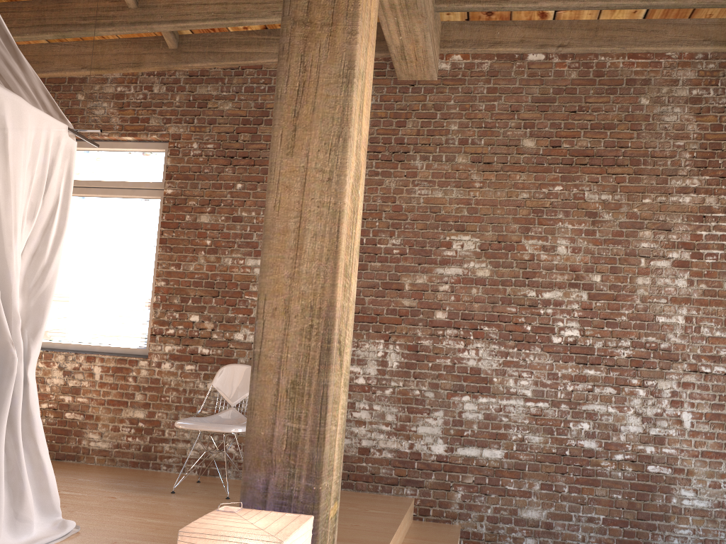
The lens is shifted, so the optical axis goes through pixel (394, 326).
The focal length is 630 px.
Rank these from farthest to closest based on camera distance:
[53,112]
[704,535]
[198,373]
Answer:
1. [198,373]
2. [704,535]
3. [53,112]

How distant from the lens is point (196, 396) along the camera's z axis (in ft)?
16.2

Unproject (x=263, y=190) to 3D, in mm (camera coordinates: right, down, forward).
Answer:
(-1042, -1079, 4962)

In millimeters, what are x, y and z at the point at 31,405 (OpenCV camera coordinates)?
(-1770, 389, 3056)

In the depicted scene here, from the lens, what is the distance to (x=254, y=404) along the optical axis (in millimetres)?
2133

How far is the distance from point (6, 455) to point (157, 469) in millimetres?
2034

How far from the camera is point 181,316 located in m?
5.00

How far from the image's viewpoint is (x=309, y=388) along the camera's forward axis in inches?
83.0

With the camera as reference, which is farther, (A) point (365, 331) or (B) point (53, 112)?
(A) point (365, 331)

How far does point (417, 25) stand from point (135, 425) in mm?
3637

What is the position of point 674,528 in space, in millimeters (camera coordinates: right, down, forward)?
(1962, 1415, 4362)

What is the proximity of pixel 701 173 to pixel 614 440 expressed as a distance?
201 centimetres

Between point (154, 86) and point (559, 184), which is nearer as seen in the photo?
point (559, 184)

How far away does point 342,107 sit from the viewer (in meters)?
2.15

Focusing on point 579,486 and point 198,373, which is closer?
point 579,486

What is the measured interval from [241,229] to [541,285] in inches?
93.4

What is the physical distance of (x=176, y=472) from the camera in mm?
4928

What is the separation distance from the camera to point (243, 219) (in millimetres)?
4978

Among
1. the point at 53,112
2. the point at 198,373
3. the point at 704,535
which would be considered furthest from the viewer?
the point at 198,373

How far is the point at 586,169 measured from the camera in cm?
461

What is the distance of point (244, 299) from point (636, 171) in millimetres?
3105

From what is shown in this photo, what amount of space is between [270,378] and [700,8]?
12.3ft

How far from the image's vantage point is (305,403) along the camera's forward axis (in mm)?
2108
